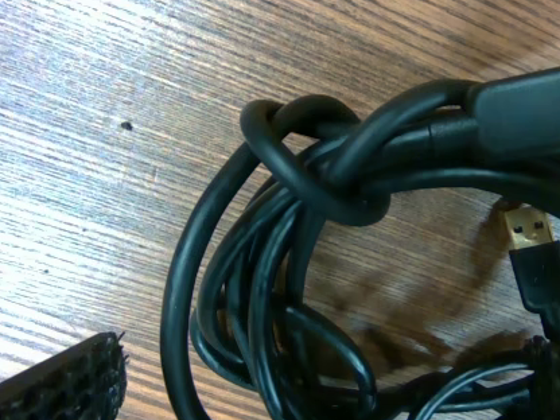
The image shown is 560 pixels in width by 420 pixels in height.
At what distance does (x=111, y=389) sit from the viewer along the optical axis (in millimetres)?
97

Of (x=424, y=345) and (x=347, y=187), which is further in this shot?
(x=424, y=345)

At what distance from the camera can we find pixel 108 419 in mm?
96

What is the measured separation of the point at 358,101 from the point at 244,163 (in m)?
0.042

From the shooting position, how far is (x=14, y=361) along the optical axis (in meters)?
0.162

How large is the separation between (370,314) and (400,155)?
0.243ft

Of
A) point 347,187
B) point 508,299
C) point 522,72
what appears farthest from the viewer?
point 508,299

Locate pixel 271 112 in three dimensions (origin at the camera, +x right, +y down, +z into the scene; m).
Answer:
(-0.002, -0.023, 0.102)

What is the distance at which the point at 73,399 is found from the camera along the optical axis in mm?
84

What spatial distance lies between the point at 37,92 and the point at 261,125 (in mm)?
75

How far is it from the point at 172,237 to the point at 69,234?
32mm

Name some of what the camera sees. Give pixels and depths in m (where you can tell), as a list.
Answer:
- cables (444, 140)
- knot (334, 166): 0.093 m

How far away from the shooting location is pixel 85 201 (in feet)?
0.463

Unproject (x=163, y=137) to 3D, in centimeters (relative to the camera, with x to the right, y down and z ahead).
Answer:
(-3.3, -2.1, 13.3)

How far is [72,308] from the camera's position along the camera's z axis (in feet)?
0.505

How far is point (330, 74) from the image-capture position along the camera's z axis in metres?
0.124

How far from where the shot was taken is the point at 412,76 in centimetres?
12.2

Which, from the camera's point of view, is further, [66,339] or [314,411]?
[66,339]
